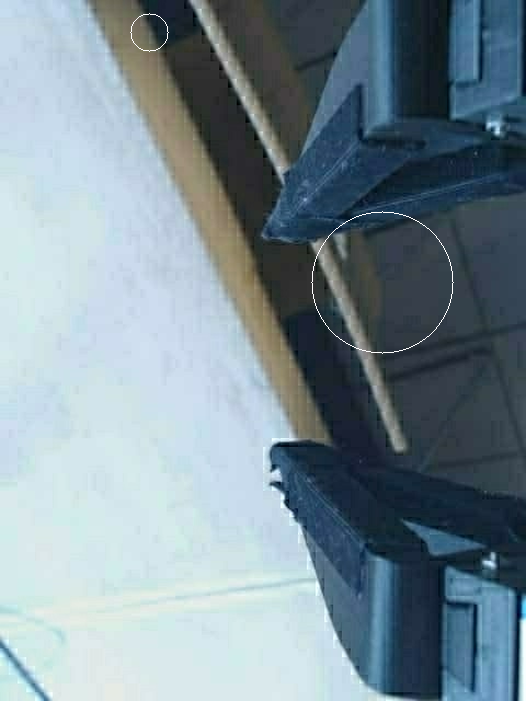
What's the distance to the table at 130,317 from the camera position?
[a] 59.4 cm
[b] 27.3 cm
a
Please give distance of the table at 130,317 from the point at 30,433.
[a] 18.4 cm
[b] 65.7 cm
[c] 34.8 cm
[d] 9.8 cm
a
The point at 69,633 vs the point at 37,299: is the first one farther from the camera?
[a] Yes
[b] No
a
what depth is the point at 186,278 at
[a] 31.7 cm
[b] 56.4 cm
b
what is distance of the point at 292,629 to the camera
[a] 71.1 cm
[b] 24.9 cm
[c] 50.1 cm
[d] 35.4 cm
a
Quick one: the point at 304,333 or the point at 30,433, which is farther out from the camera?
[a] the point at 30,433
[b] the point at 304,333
b
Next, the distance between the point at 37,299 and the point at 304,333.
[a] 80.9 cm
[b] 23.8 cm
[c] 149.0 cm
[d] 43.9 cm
a
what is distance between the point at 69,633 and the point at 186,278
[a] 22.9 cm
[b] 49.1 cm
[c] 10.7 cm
b
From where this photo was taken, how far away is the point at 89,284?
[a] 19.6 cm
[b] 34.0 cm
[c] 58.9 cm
c
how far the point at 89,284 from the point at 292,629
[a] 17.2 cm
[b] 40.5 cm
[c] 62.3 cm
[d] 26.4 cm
b
